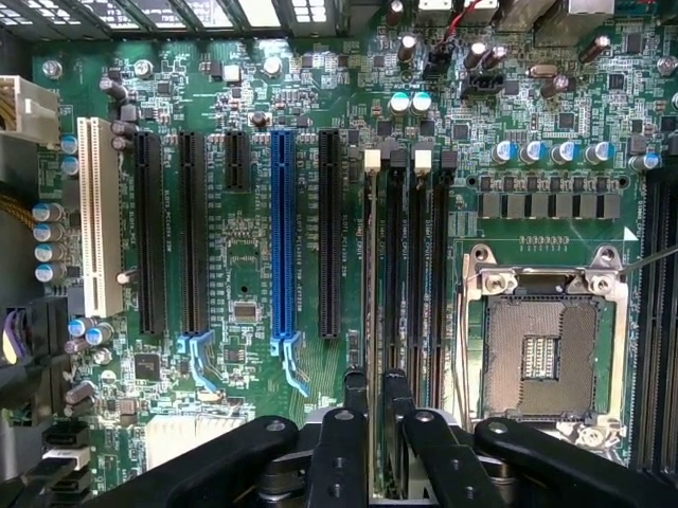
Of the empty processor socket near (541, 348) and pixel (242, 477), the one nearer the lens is pixel (242, 477).
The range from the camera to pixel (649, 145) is 18 centimeters.
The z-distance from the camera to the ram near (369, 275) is 19 centimeters.
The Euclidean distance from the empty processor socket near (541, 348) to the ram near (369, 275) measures 9 centimeters.
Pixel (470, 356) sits 19 centimeters from the camera.
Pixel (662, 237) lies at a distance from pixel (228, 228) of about 19 centimeters.
